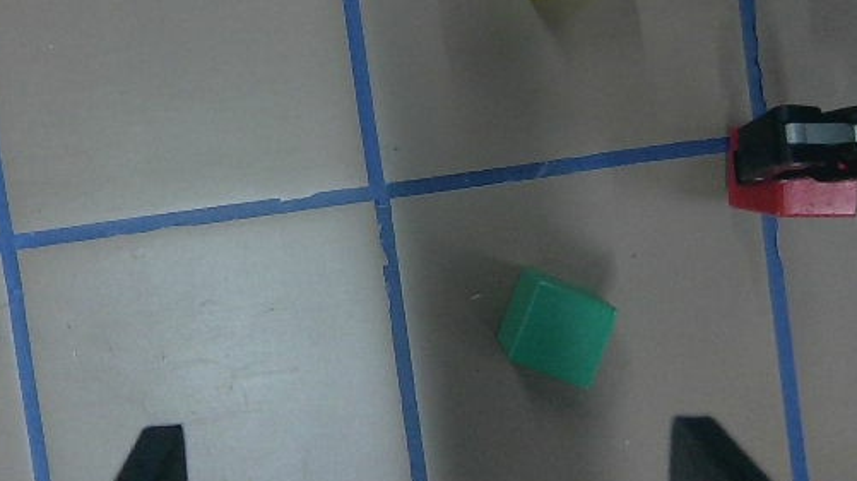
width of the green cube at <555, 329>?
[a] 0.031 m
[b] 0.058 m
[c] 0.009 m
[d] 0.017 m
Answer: b
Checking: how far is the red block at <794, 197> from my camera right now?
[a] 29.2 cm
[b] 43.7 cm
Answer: b
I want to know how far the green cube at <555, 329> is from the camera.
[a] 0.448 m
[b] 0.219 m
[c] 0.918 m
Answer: a
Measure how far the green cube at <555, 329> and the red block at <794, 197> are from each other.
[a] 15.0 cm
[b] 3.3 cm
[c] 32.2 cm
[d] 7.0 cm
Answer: a
